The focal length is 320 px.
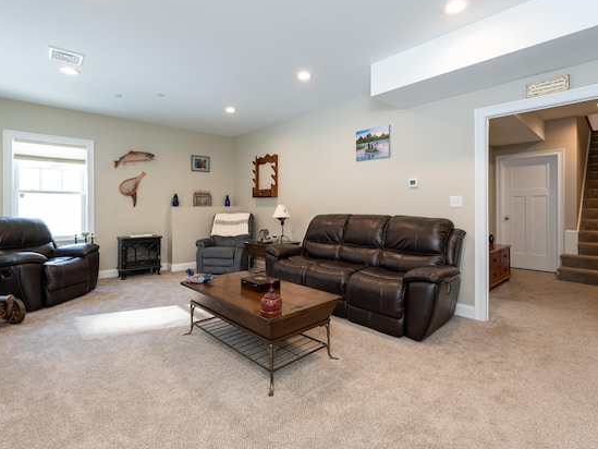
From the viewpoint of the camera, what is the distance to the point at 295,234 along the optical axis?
212 inches

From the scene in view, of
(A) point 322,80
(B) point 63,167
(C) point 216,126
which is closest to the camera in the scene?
(A) point 322,80

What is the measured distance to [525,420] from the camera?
5.79ft

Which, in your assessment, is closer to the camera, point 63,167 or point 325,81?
point 325,81

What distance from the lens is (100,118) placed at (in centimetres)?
506

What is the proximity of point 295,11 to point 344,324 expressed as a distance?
2.72 meters

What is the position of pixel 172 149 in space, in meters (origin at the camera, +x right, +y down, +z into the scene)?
(-2.34, -1.38, 5.89)

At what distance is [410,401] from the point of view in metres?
1.91

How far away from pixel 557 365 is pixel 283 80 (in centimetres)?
368

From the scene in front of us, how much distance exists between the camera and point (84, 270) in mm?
3953

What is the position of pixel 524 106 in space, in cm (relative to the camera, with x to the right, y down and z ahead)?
(204, -107, 295)

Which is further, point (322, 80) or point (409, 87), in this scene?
point (322, 80)

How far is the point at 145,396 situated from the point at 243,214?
4.22 m

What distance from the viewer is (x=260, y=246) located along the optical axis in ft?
16.0

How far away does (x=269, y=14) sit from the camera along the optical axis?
2.49 metres

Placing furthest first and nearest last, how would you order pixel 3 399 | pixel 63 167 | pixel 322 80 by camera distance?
pixel 63 167 → pixel 322 80 → pixel 3 399

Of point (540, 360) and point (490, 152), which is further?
point (490, 152)

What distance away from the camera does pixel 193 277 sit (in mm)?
2880

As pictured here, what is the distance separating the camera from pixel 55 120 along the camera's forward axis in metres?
4.64

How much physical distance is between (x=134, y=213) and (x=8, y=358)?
132 inches

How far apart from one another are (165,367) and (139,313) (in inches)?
53.9

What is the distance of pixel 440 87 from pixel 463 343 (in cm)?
239

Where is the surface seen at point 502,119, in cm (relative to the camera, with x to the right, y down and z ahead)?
(269, -139, 431)
